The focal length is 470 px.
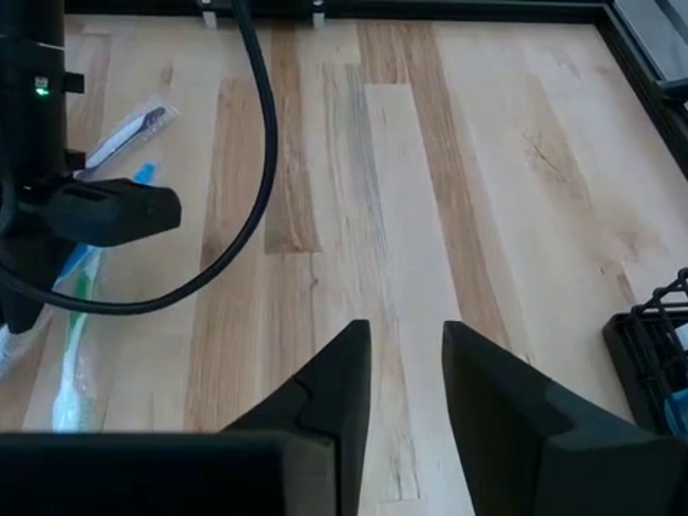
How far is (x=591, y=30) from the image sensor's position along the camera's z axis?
501 millimetres

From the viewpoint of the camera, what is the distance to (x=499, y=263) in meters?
0.34

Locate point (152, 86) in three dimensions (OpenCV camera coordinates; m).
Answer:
(-0.170, -0.152, 0.419)

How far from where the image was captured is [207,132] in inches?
15.43

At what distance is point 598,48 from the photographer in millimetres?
485

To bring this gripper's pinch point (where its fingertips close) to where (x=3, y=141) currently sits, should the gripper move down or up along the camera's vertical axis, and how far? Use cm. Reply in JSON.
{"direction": "up", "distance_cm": 7.2}

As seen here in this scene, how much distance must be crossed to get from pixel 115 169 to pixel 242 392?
20.7 centimetres

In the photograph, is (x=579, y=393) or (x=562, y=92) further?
(x=562, y=92)

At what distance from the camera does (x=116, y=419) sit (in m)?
0.27

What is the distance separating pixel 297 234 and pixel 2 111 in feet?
0.59

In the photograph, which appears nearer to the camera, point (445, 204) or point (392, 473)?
point (392, 473)

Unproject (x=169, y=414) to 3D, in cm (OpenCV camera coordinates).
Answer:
(-10.0, 9.0, 27.1)

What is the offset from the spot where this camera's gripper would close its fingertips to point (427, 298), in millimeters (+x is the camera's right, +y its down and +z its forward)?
(43, 9, 209)

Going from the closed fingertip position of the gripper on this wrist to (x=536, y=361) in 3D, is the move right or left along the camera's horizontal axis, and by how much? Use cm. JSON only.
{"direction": "right", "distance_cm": 11.0}

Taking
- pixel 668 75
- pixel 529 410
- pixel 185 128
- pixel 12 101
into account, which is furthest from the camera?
pixel 668 75

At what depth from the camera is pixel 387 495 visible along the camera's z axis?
25.2 cm

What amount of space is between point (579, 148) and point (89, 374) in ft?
1.36

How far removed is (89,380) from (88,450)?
28.2 centimetres

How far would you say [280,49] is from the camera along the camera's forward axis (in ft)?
1.49

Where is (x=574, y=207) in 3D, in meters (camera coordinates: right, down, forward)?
(0.186, -0.041, 0.367)

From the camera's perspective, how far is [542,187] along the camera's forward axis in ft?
1.24

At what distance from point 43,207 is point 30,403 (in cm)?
12.6

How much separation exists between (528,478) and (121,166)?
0.38m

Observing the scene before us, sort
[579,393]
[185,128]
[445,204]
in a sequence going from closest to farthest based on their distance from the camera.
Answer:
[579,393] < [445,204] < [185,128]

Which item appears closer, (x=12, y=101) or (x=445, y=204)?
(x=12, y=101)

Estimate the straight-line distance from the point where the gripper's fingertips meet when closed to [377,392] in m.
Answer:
0.18

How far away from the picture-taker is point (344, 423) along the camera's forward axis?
0.207ft
